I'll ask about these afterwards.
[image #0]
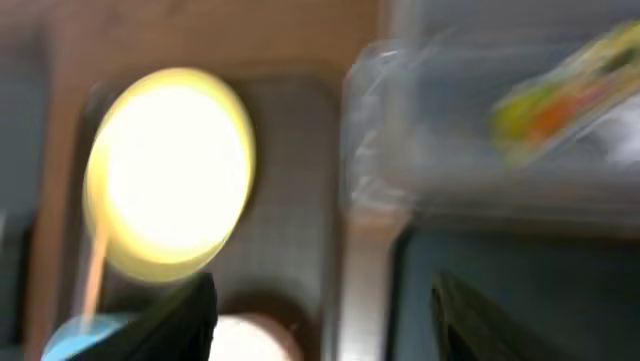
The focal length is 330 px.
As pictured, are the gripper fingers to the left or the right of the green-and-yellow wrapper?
left
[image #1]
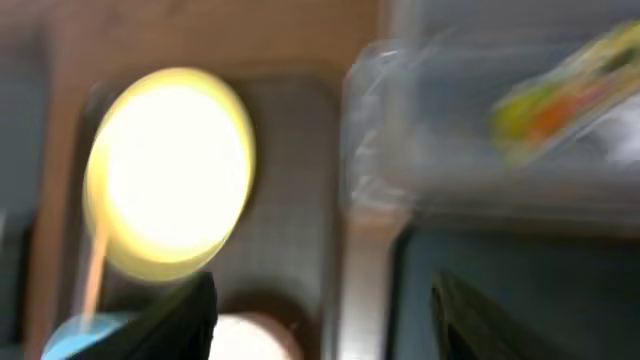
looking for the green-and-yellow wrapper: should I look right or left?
right
